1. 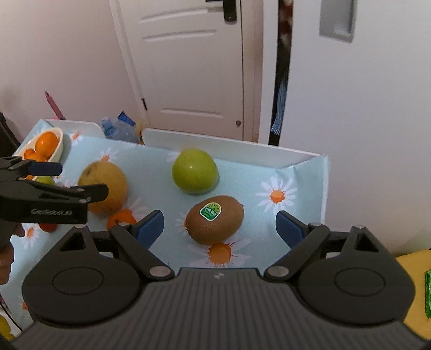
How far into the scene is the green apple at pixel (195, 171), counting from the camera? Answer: 9.1 inches
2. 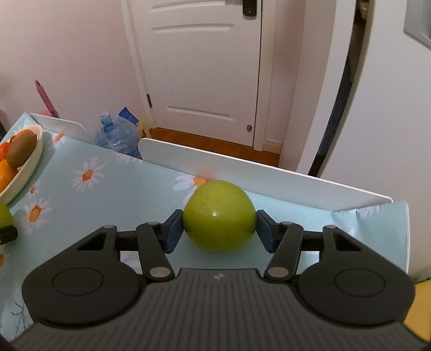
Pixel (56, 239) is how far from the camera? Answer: 6.3 inches
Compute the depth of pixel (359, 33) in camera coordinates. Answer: 4.6 inches
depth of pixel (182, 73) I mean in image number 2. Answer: 43.3 inches
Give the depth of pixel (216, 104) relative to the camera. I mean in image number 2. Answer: 46.7 inches
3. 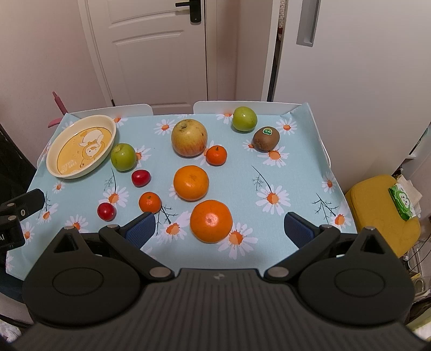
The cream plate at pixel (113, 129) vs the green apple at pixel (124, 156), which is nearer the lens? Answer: the green apple
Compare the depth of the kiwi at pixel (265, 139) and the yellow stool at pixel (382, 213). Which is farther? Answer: the yellow stool
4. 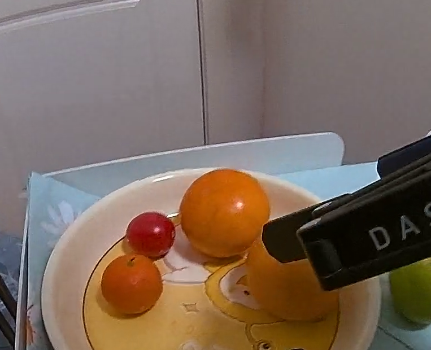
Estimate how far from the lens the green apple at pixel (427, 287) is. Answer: 8.9 inches
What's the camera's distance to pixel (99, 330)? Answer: 9.1 inches
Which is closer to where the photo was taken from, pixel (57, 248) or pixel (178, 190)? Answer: pixel (57, 248)
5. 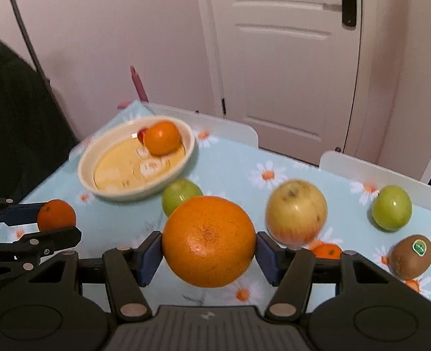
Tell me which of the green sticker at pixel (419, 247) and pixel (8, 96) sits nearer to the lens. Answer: the green sticker at pixel (419, 247)
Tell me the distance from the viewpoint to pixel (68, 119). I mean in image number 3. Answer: 17.3 inches
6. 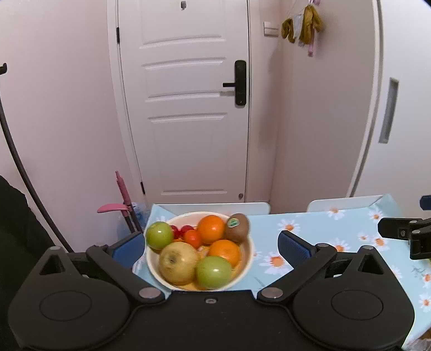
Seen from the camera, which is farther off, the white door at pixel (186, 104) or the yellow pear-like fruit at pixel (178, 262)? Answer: the white door
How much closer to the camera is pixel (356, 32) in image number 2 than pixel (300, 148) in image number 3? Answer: 11.6 inches
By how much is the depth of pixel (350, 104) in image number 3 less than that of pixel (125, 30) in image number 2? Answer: 16.4 inches
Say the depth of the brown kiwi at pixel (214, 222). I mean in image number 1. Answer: 7.6 inches
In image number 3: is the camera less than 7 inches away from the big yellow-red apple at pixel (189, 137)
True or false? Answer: false
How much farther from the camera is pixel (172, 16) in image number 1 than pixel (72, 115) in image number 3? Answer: 16.3 inches
